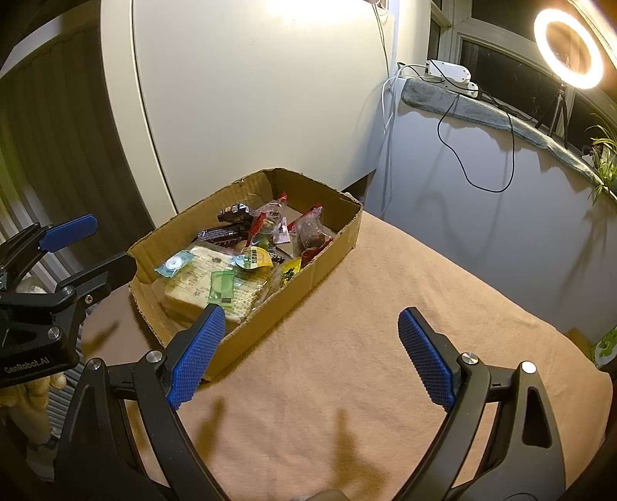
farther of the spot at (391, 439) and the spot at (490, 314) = spot at (490, 314)
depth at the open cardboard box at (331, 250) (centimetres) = 24.3
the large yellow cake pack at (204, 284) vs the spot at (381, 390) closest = spot at (381, 390)
